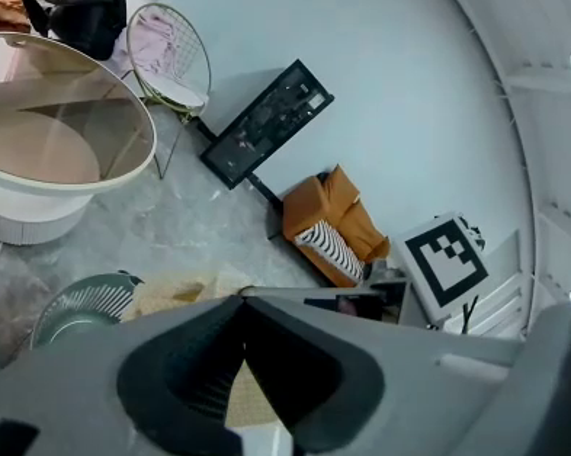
> please estimate depth for the surface at (317, 63)
(Unit: centimetres) A rough figure will do.
It's 157 cm away.
> At which pixel can you see any basket, and how far away, in centimetres?
(76, 312), 43 cm
